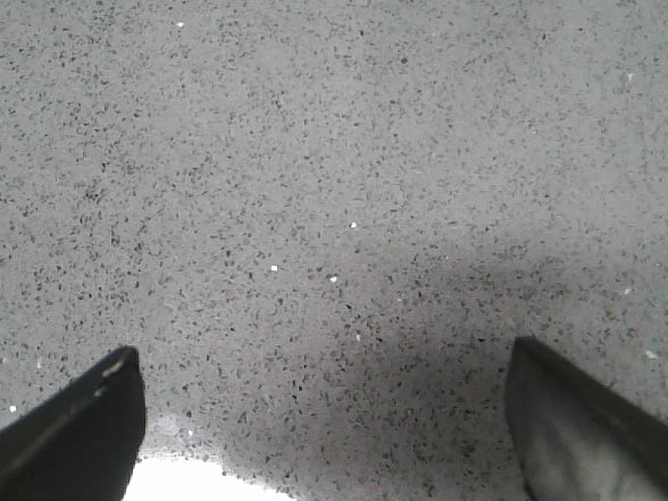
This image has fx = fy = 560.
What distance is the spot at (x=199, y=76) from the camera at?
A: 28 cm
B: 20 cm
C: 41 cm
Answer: A
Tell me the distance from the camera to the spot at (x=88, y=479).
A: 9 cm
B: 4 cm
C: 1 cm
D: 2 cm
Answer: A
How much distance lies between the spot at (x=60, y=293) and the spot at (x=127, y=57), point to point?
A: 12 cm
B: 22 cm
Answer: A
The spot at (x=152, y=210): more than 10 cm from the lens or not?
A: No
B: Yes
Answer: B
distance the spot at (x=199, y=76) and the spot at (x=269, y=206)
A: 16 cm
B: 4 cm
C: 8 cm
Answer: C
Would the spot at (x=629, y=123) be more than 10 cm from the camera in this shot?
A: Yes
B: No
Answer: A
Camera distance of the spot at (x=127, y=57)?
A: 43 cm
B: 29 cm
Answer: B
